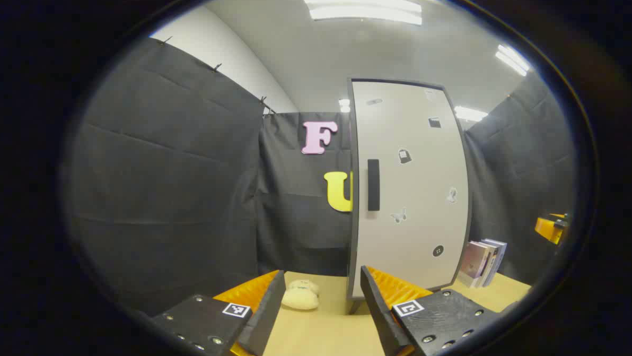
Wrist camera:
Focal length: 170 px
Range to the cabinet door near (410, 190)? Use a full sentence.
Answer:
From where the picture was taken, the cabinet door near (410, 190) is about 17.2in away.
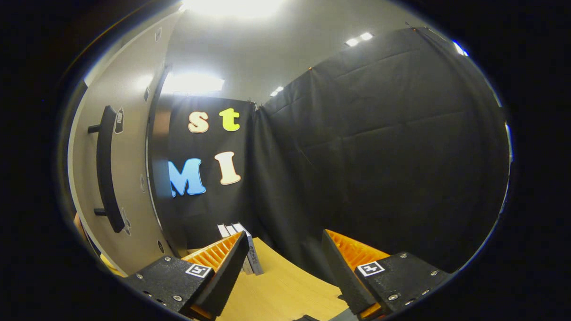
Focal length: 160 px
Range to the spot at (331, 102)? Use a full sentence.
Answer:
From where the picture was taken, the spot at (331, 102) is about 28.7in away.
